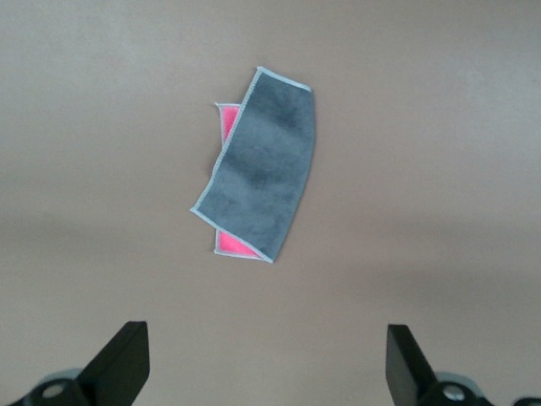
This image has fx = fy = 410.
**Question:** What's the depth of the towel at (259, 168) in this frame? Report lengths in meters.
**Answer:** Approximately 0.566 m.

**Question:** Tell me how far it is between the towel at (259, 168) and the surface at (52, 124). Report lengths in meters.
**Answer:** 0.292 m or so.

**Question:** Report the point-to-point distance between the surface at (92, 403) and the surface at (529, 382). Report lengths in meters.
**Answer:** Straight line: 0.710 m.

**Question:** From this vantage point, how far off is the surface at (52, 124)? Report lengths in meters.
**Answer:** 0.575 m, roughly.

**Question:** Say which is more distant from the camera: the surface at (540, 68) or the surface at (529, 382).
**Answer:** The surface at (529, 382).

**Question:** If I'm looking through this camera, how far away is the surface at (426, 19)? Report lengths in meters.
**Answer:** Its depth is about 0.517 m.

**Question:** Depth estimate for the surface at (92, 403), please. Report lengths in meters.
**Answer:** About 0.118 m from the camera.

